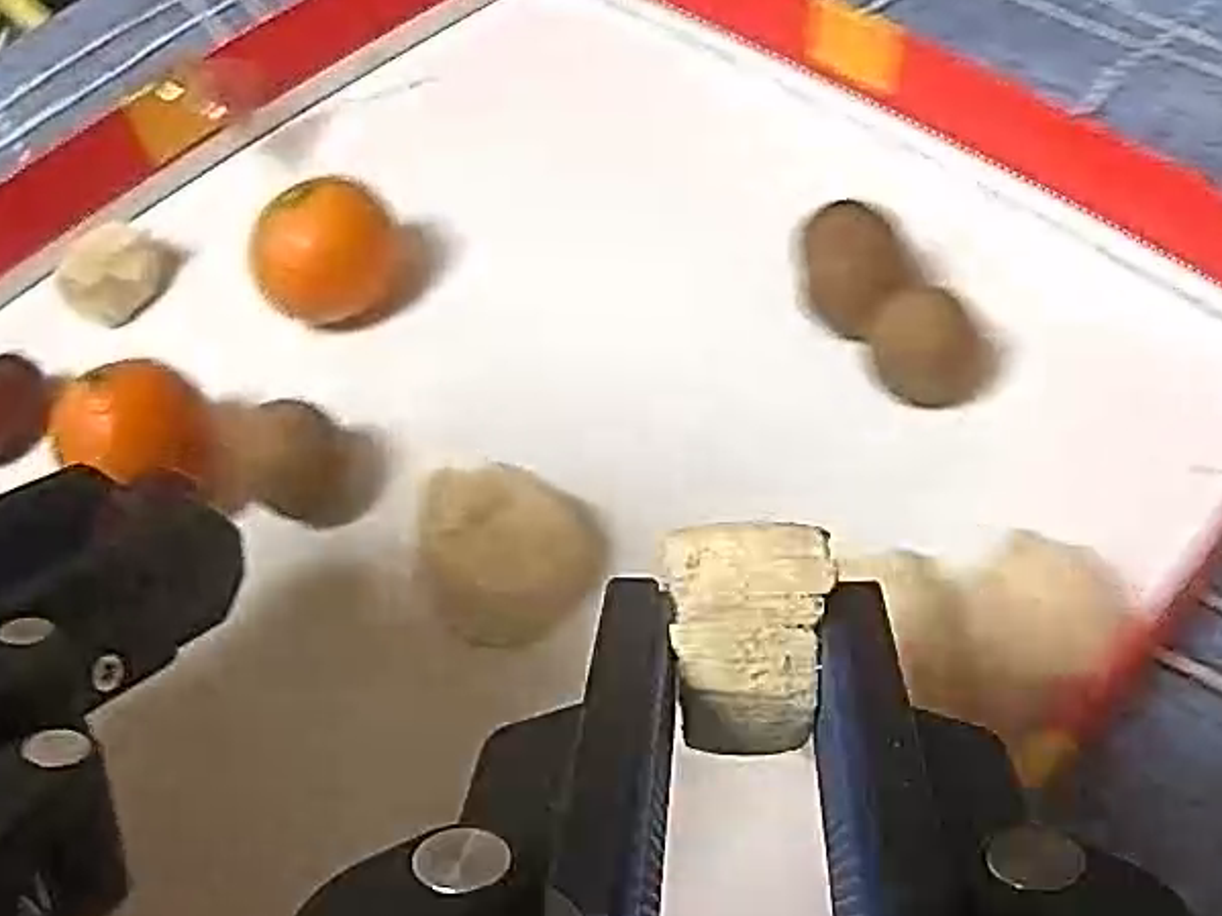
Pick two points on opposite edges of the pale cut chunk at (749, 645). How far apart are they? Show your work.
Actual span ≈ 2.2 cm
Edges: (749, 525), (749, 755)
Apparent span = 755 - 525 = 230 px
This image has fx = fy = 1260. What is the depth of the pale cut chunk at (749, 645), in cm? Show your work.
Distance from the camera = focal length × actual span / apparent span = 1260 × 2.2 / 230 = 12.1 cm
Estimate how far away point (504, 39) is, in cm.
33.2
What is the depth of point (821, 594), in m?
0.114
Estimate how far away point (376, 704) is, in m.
0.198
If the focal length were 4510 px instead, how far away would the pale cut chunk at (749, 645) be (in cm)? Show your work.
Distance from the camera = focal length × actual span / apparent span = 4510 × 2.2 / 230 = 43.1 cm
